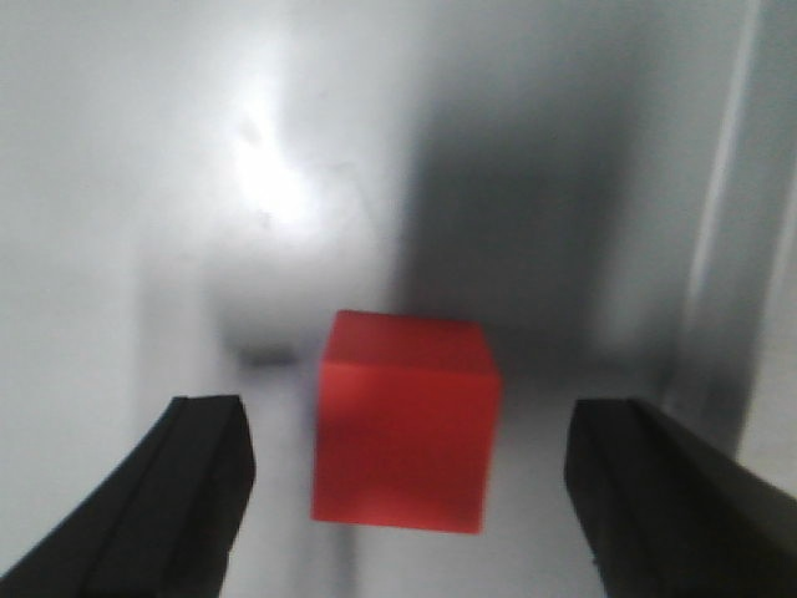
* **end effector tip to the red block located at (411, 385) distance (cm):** 0.9
